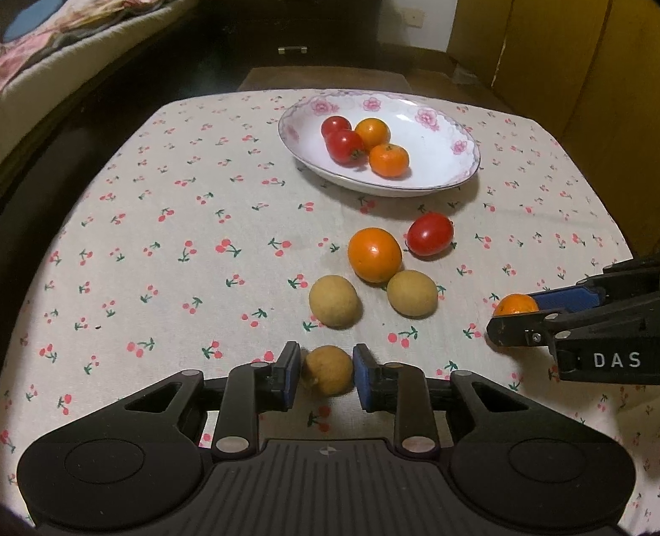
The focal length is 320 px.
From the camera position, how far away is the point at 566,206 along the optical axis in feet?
0.912

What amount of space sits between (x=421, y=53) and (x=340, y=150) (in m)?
1.392

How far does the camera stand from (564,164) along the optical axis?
13.07 inches

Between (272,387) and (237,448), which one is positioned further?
(272,387)

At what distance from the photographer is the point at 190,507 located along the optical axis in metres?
0.038

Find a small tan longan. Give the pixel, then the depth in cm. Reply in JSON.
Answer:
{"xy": [328, 370], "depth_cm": 15.1}

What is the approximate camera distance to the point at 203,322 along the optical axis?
0.181 m

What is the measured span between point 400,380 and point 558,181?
14.23 inches

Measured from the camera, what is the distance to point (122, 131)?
389 millimetres

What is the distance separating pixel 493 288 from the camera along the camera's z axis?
0.210m

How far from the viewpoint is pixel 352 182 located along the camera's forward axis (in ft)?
0.711

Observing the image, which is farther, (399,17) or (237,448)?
(399,17)

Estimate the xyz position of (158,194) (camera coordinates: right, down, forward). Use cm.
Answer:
(-15.2, -6.7, 24.7)

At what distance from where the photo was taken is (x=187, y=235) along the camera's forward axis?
0.724ft

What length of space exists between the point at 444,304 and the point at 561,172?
29.6 cm

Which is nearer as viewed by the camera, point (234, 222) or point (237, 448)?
point (237, 448)

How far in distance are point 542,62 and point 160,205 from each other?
1.074m

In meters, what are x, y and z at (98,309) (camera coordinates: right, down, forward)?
(-0.162, 0.027, 0.176)

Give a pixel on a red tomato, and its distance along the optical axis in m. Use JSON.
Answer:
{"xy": [429, 233], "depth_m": 0.208}

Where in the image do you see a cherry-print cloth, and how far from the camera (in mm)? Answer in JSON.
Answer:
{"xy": [180, 214], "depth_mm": 233}
